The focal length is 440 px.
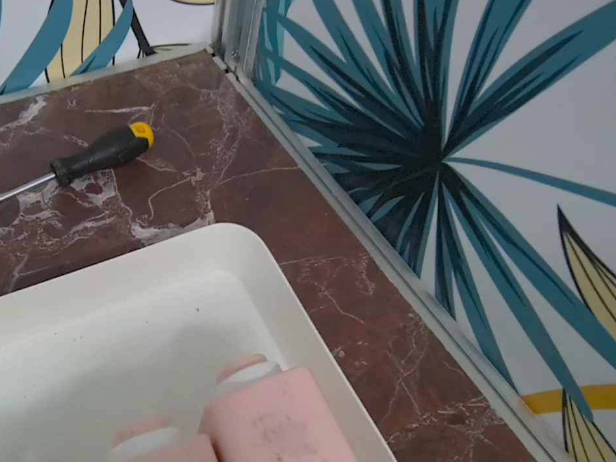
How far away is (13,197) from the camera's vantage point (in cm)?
30.1

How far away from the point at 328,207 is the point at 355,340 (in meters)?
0.112

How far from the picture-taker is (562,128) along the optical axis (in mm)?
309

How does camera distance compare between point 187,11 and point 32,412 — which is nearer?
point 32,412

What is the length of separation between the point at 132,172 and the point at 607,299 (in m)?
0.327

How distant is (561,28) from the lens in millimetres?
296

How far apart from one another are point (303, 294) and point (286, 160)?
0.128m

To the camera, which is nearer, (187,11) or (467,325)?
(467,325)

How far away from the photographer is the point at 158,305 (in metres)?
0.283

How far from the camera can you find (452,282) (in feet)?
1.323

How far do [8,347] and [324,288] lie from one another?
0.222 metres

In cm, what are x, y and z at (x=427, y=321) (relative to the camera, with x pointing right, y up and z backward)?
(8.0, -6.1, -34.2)

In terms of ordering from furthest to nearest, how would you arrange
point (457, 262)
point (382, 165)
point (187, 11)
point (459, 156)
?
point (187, 11), point (382, 165), point (457, 262), point (459, 156)

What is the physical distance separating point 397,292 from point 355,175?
0.143 metres

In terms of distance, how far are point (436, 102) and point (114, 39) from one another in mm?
308

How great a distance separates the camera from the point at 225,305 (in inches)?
11.73

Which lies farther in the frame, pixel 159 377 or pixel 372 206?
pixel 372 206

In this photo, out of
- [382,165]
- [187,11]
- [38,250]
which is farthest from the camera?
[187,11]

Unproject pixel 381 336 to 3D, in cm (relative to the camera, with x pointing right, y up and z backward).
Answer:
(4.7, -6.8, -32.3)

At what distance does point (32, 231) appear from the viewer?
0.289 metres

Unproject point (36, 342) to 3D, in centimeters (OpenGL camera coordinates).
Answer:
(-17.0, -6.5, -24.0)

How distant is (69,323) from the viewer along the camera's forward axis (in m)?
0.254

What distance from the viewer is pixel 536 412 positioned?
0.380m
